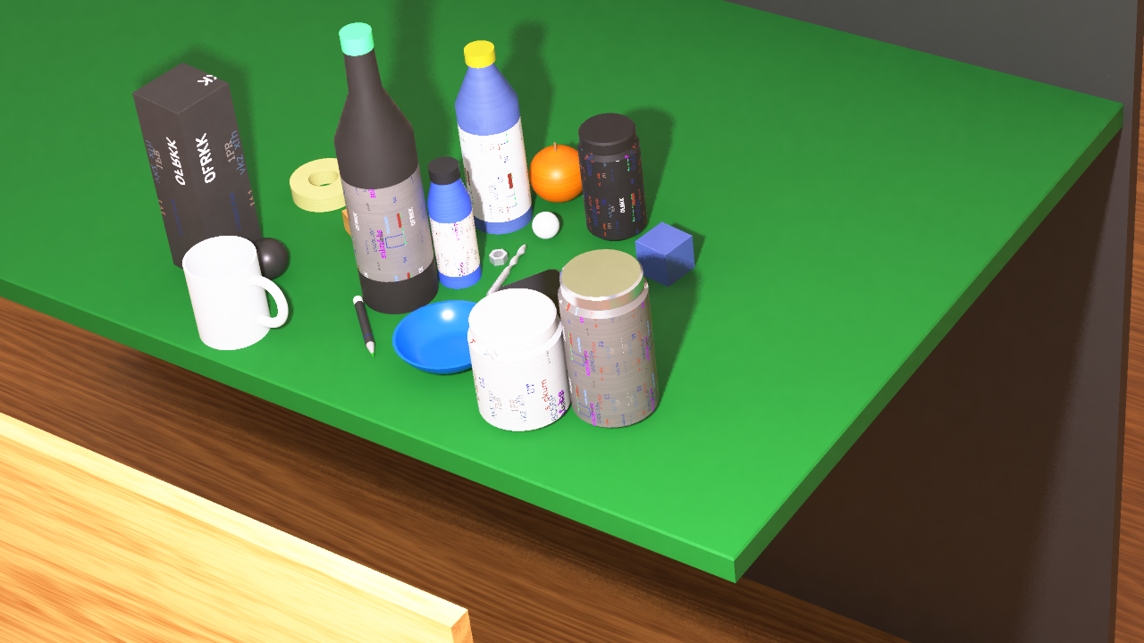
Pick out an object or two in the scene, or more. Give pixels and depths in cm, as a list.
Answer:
- mug [231, 293]: 241.2 cm
- jar [518, 360]: 225.3 cm

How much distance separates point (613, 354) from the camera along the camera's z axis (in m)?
2.243

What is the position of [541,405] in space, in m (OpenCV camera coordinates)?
(-0.028, 0.076, 2.290)

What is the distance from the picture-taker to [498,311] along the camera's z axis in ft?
7.482

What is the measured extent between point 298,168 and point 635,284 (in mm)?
571

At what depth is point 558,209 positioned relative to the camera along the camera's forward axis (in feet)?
8.482

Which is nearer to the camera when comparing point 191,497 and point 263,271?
point 191,497

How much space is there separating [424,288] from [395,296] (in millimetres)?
30

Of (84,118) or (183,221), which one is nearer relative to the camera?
(183,221)

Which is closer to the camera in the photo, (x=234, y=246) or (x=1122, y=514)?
(x=234, y=246)

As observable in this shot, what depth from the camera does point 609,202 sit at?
8.186 feet

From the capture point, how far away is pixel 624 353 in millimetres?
2245

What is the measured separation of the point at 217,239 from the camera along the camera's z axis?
2456 millimetres

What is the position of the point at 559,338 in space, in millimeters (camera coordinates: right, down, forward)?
(-12, 15, 2273)

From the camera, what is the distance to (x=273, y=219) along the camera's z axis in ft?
8.600

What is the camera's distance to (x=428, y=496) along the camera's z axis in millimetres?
3658

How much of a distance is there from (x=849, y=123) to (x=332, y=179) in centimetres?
54.8

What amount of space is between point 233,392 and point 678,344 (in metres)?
1.629
